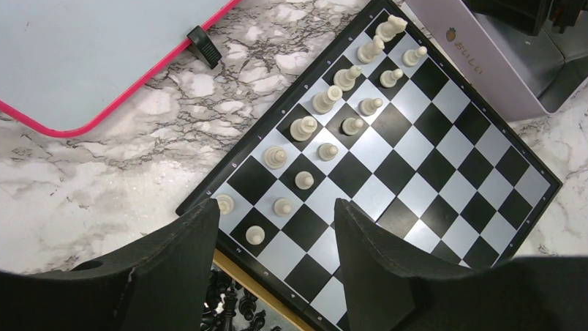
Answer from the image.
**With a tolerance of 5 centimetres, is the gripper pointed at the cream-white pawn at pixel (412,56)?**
no

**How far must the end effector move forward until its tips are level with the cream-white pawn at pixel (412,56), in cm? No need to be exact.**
around 19 centimetres

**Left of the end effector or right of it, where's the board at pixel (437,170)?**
right

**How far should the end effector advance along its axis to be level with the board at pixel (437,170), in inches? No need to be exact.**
around 4 inches

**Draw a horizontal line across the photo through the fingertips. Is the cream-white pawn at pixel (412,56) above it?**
yes

